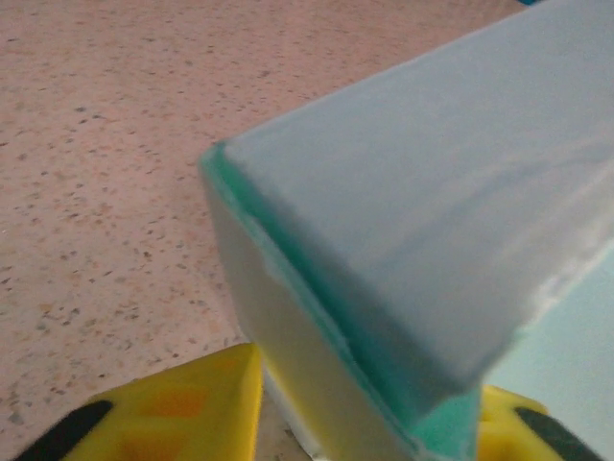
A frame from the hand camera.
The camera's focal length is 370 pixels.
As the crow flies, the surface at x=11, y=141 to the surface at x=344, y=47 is 223 mm.
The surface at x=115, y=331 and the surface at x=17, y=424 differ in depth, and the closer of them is the surface at x=17, y=424.
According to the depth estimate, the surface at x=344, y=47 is 283 mm from the camera.
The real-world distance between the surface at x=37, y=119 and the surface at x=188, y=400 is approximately 168 mm.
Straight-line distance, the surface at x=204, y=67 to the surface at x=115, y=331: 168 mm.
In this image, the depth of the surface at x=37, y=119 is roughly 173 mm.
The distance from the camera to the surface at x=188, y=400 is 71 mm.
